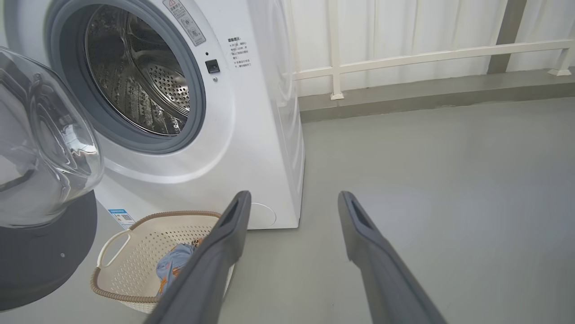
### Tell me the distance between the camera and the spot at pixel (457,68).
(A) 106.8 cm
(B) 382.9 cm
(C) 202.3 cm
(A) 106.8 cm

### Are the camera and the spot at pixel (412,75) less than 300 cm apart?
(A) No
(B) Yes
(B) Yes

### whats closer to the camera the spot at pixel (263,18) or the spot at pixel (319,146)
(A) the spot at pixel (319,146)
(B) the spot at pixel (263,18)
(B) the spot at pixel (263,18)

### How far is the spot at pixel (457,68) away from the spot at pixel (259,235)?
(A) 123.2 cm
(B) 247.4 cm
(C) 496.8 cm
(A) 123.2 cm

